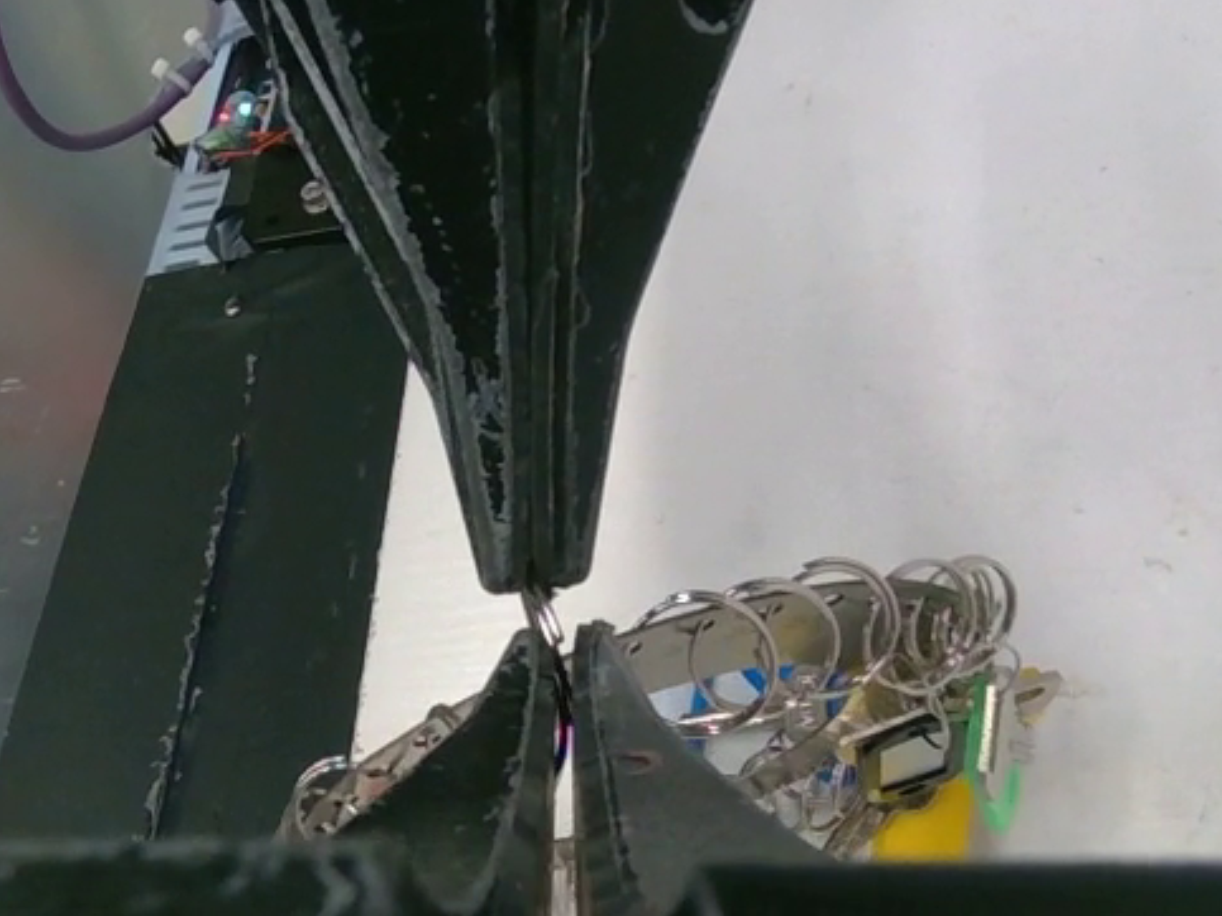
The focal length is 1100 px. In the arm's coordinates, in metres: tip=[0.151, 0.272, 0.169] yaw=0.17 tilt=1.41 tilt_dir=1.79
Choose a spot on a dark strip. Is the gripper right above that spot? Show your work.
Dark strip: pixel (198, 649)
Where the gripper would land: (567, 656)
Offset right in the image ≈ -0.167 m
Offset up in the image ≈ 0.084 m
Image right, in the arm's axes = (cos(yaw), sin(yaw)) = (cos(0.17), sin(0.17)) = (0.986, 0.169)
Image up, in the arm's axes = (-sin(yaw), cos(yaw)) = (-0.169, 0.986)
Move = offset right × image right + offset up × image up = -0.167 × (0.986, 0.169) + 0.084 × (-0.169, 0.986) = (-0.179, 0.055) m
Target = tip + move = (0.151, 0.272) + (-0.179, 0.055) = (-0.028, 0.327) m
Distance to move = √((-0.179)² + 0.055²) = 0.187 m
Lined up (within 0.02 m)? 0.187 ≥ 0.02, so no
